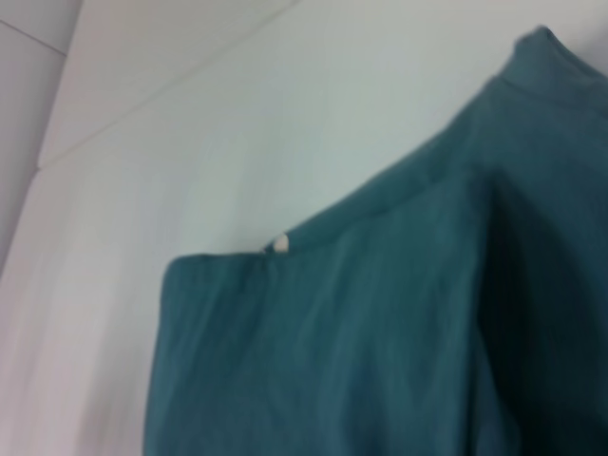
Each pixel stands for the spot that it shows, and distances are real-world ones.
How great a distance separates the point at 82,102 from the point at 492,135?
0.695 meters

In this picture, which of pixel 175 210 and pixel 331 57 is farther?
pixel 175 210

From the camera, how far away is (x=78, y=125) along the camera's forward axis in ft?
2.608

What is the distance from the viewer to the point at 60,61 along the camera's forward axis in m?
0.980

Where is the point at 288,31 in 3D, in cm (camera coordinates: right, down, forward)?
(-1.7, -15.7, 45.7)

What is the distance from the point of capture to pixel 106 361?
1.668 feet

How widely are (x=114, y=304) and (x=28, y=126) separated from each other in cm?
54.1

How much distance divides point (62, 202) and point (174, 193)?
303 mm

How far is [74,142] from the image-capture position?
787mm

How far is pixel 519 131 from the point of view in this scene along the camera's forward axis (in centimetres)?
26.1

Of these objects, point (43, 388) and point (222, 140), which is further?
point (43, 388)

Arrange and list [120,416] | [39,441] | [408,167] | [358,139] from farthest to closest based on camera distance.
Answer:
[39,441]
[120,416]
[358,139]
[408,167]

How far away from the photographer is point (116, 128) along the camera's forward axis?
0.681 m

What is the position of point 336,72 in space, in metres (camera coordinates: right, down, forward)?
(0.019, -0.107, 0.392)

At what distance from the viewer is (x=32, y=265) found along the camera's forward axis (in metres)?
0.754

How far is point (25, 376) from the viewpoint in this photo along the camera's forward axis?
0.648 m

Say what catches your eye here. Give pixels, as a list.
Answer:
- shirt (361,333)

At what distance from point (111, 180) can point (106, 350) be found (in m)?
0.207
